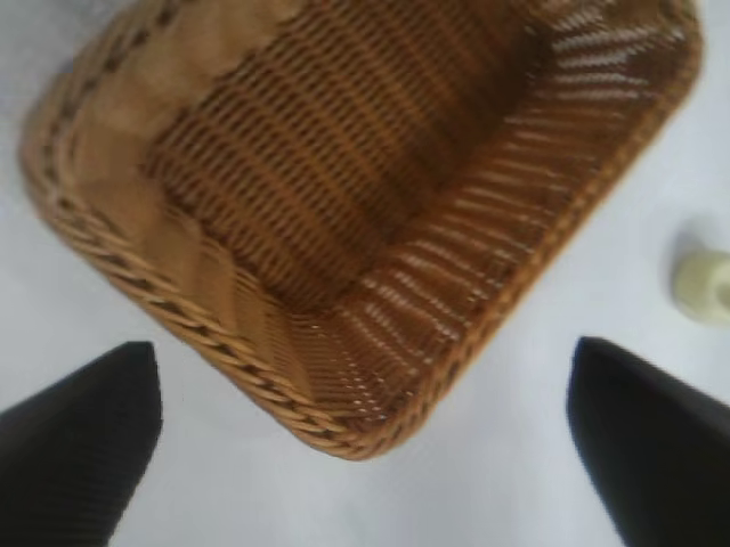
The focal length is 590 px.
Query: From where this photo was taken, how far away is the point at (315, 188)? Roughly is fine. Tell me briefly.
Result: I'd say 12 inches.
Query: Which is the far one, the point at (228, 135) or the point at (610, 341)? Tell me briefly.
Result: The point at (610, 341) is the more distant one.
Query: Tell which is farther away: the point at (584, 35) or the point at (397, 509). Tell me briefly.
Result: The point at (397, 509) sits farther back.
